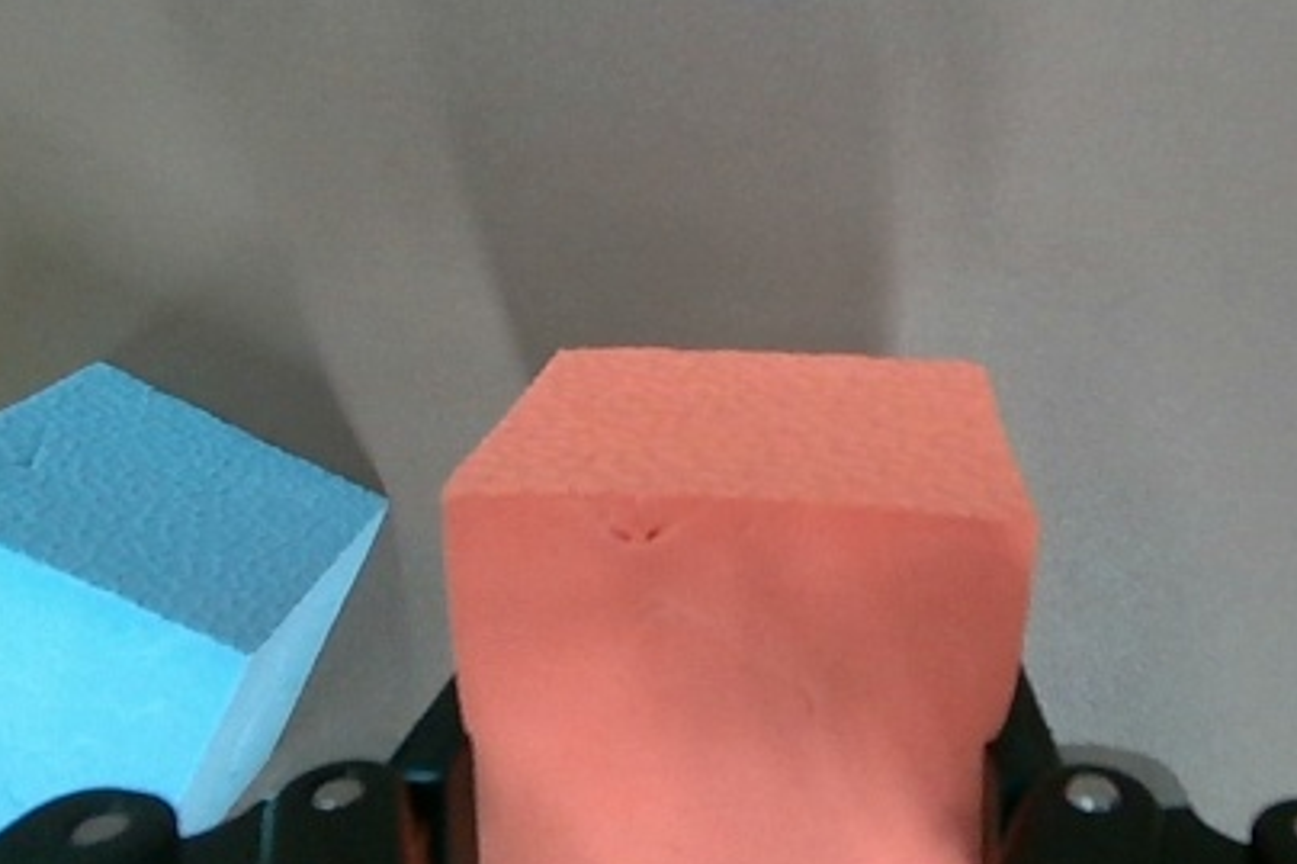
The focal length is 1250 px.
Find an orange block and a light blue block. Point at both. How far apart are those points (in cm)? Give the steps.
Orange block: pixel (739, 570), depth ~ 12.1 cm
Light blue block: pixel (78, 595), depth ~ 17.5 cm
Difference in the image plane ~ 9.9 cm
Depth difference = 17.5 - 12.1 = 5.4 cm
Total distance = sqrt(difference in the image plane**2 + depth difference**2) = sqrt(9.9**2 + 5.4**2) = 11.3 cm
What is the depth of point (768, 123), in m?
0.222
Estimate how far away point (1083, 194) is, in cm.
22.4
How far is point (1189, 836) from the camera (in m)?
0.117
